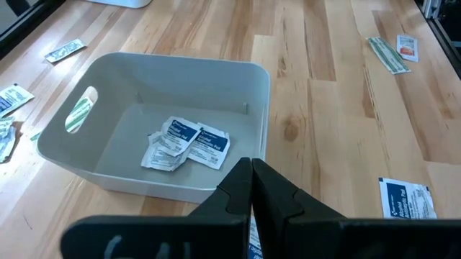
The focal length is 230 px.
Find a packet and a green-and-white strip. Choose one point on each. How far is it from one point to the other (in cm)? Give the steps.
Packet: pixel (210, 144), depth ≈ 27.9 cm
Green-and-white strip: pixel (387, 55), depth ≈ 38.2 cm
Offset across the image ≈ 31.7 cm
Depth offset = 38.2 - 27.9 = 10.3 cm
Distance = sqrt(offset across the image^2 + depth offset^2) = sqrt(31.7^2 + 10.3^2) = 33.3 cm
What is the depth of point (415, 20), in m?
0.442
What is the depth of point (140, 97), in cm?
31.0
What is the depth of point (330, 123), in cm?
30.4
